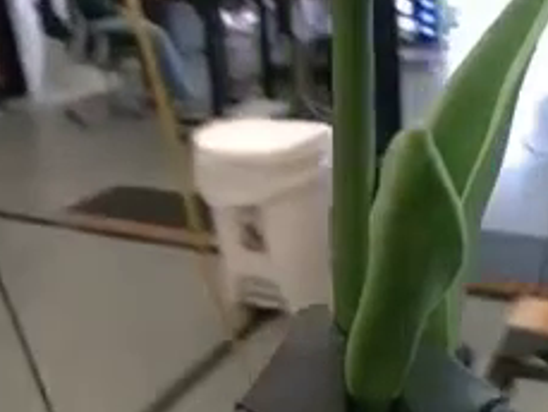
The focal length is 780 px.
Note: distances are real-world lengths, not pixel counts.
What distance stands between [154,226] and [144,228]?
1.80 inches

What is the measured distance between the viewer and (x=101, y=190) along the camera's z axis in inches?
162.64

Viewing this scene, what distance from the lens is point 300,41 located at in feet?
15.295

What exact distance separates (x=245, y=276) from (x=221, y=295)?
0.632ft

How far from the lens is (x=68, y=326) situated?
2.794 meters

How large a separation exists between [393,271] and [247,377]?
2374mm

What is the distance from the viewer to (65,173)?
445.6 centimetres

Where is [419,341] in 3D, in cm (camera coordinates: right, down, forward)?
(1.7, 1.6, 9.1)

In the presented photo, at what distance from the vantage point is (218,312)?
280.1 centimetres

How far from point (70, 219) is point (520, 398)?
3.317 meters

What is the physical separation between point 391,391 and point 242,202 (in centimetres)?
247.4

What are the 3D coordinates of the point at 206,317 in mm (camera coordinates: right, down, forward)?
(-242, 402, 2792)

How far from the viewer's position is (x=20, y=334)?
8.593 feet

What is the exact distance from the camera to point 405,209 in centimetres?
8.3

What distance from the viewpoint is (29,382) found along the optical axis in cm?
246.8

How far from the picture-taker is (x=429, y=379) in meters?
0.080

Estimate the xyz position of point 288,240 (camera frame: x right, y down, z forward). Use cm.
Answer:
(4.7, 11.7, 258.4)
